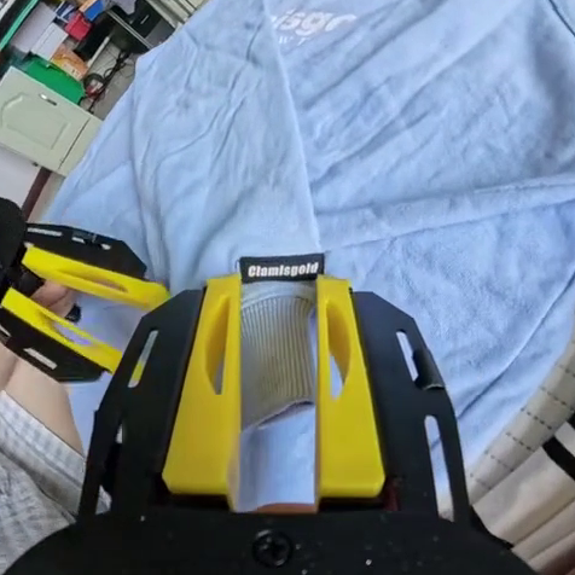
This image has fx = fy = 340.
Which is the more faraway one, point (370, 195) or point (509, 338)?
Point (370, 195)
Which is the more faraway one, point (24, 42) or point (205, 175)?
Point (24, 42)
Which is the more faraway one, point (493, 482) or point (59, 50)?
Point (59, 50)
What's the distance to point (193, 257) from the camera position in inches? A rough figure will do. Spell it out.
Ten inches
For the log: distance between point (493, 482) and point (205, 175) in inches? A rough figure will do. Spell it out.
Twelve inches
Can you estimate how far point (509, 338) is from point (193, 257) in inches? A rough figure will do. Spell it out.
Eight inches
